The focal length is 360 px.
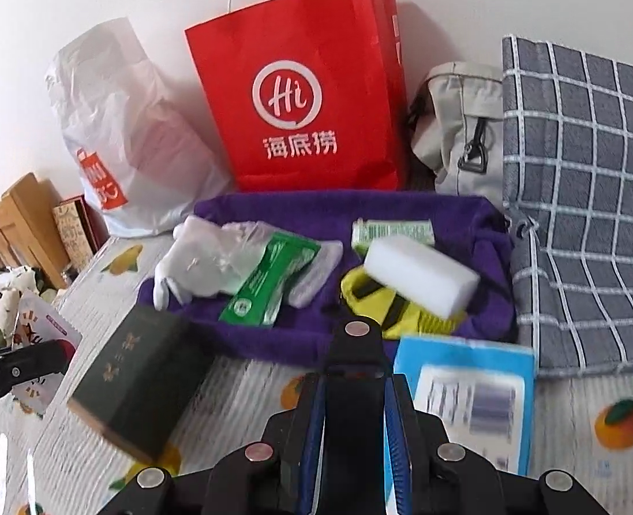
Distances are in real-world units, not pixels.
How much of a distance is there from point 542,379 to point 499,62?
0.396 meters

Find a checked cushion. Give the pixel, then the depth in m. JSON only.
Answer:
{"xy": [607, 190], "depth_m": 0.251}

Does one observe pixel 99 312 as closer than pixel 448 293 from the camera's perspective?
No

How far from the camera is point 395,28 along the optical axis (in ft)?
1.181

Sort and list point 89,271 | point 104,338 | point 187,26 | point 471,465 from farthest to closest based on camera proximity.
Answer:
point 89,271 → point 187,26 → point 104,338 → point 471,465

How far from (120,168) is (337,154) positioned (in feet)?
0.920

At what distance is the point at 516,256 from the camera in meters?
0.278

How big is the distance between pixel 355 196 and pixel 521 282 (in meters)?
0.215

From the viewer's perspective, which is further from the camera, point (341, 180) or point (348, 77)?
point (341, 180)

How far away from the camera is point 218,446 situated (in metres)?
0.245

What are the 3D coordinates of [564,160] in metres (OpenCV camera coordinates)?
(0.220, -0.096, 0.258)

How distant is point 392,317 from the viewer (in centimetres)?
28.1

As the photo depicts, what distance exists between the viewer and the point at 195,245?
34.6 cm

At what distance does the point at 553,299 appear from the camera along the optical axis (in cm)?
24.1

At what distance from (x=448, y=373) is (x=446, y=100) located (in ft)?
0.969

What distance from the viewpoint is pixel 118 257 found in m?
0.499

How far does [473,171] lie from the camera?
13.96 inches

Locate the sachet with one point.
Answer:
(45, 332)

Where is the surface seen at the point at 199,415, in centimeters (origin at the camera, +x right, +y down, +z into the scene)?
(-10.3, 13.1, 27.0)
